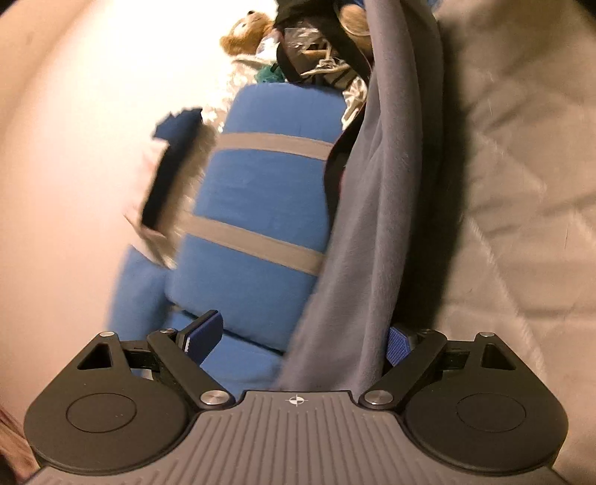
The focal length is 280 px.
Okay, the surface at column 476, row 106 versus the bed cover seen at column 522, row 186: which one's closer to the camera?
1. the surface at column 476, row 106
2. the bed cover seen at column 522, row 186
2

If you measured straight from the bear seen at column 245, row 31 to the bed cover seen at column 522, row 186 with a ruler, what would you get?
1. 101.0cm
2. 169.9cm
1

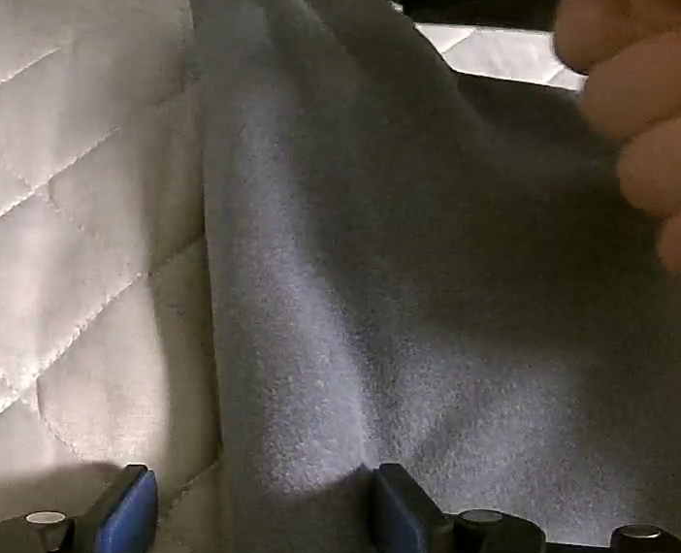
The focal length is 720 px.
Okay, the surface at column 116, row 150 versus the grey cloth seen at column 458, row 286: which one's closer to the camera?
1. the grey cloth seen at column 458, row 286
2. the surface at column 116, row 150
1

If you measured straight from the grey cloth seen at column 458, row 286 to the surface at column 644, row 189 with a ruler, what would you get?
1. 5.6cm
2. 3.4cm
1

